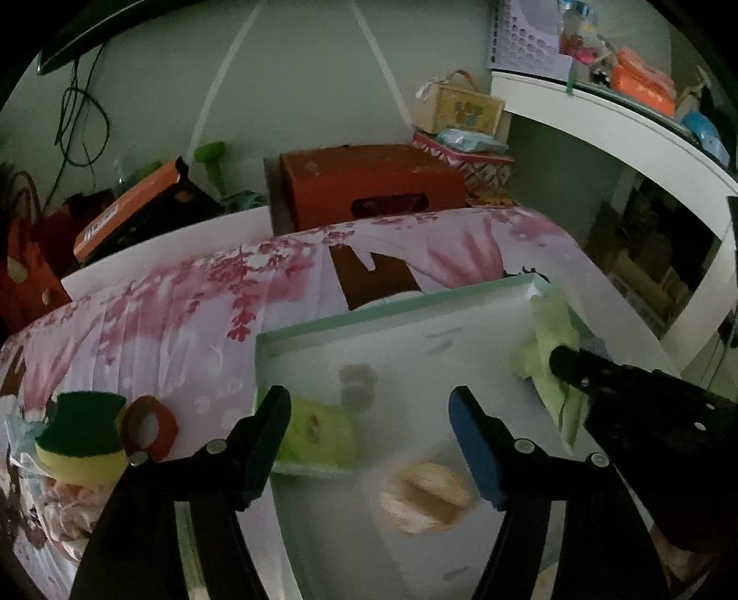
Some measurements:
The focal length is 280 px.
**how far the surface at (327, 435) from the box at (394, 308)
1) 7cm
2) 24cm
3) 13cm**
3

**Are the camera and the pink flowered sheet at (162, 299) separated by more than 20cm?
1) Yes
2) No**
1

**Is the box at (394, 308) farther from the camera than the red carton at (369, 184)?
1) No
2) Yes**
1

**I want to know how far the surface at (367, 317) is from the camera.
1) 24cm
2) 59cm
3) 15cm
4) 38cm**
1

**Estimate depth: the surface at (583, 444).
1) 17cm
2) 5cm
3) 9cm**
1

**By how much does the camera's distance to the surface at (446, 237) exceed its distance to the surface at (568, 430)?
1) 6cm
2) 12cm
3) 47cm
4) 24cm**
4

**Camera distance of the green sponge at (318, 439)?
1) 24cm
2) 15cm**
2

